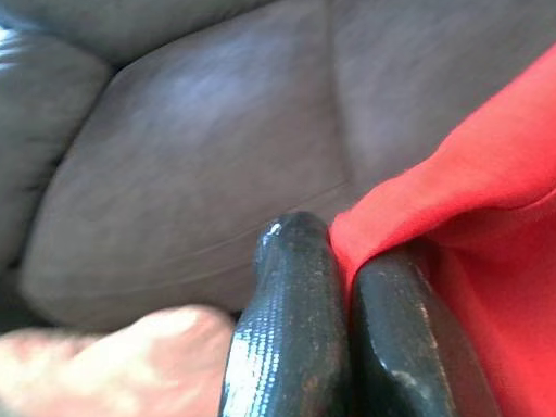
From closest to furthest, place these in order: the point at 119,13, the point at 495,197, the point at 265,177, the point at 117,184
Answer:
the point at 495,197, the point at 265,177, the point at 117,184, the point at 119,13

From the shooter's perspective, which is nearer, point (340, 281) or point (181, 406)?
point (340, 281)

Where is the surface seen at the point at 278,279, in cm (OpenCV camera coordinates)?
(0.0, 1.1, 6.8)

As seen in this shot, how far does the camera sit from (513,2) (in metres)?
0.494

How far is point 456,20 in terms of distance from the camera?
51.8cm

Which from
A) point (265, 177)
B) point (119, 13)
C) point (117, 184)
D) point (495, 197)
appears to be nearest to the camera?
point (495, 197)

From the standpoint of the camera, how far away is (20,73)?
2.775ft

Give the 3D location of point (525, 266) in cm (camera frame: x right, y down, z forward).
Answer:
(4.9, 1.2, 8.6)

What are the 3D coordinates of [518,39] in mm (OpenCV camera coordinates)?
(263, -185, 465)

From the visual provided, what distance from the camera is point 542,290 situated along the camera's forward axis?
8.5cm

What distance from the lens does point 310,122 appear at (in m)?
0.550

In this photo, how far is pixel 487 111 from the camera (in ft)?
0.257

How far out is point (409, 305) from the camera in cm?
6.1

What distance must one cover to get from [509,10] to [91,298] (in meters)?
0.656

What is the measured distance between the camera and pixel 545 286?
85 millimetres

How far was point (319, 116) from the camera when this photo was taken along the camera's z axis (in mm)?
551

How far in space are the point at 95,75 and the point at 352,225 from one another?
959 millimetres

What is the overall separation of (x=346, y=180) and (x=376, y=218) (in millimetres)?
442

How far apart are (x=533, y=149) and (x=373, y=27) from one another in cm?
58.7

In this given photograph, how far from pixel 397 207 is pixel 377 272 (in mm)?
13

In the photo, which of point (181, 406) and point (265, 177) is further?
point (181, 406)

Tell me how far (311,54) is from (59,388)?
603 mm

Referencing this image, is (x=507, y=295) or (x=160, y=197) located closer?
(x=507, y=295)
